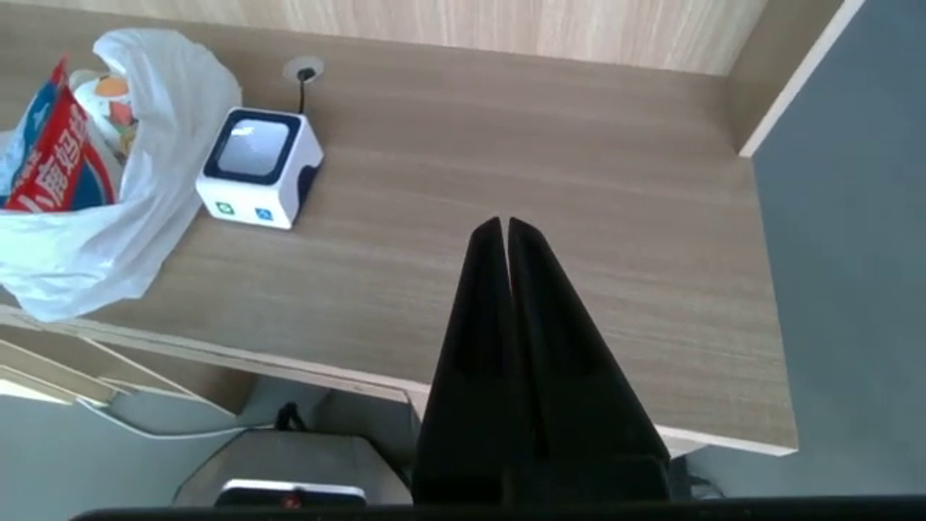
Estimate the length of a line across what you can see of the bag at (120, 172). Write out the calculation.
Physical size ≈ 30.9 cm
Edges: (39, 317), (193, 43)
Size in the image = √((193 - 39)² + (317 - 43)²) = 314 px
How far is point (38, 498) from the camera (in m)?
1.024
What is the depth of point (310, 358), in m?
0.429
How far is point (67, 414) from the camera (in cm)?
111.4
